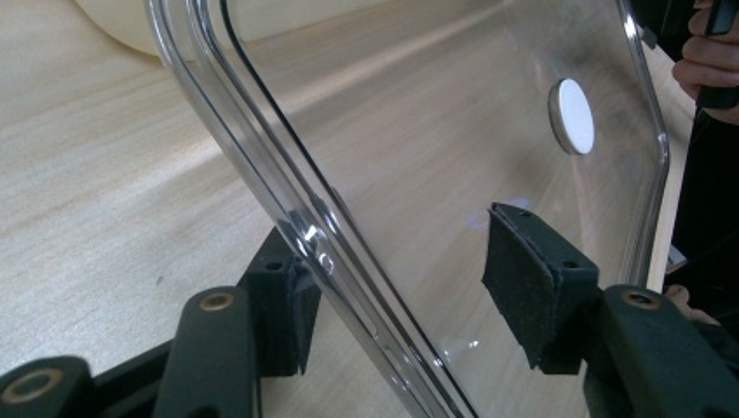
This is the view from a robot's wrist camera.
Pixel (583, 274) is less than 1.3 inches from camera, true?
no

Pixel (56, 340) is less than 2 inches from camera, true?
no

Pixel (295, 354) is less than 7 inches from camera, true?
yes

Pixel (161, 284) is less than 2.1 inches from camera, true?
no

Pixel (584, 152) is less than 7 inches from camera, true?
no

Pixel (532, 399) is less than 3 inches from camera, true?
no

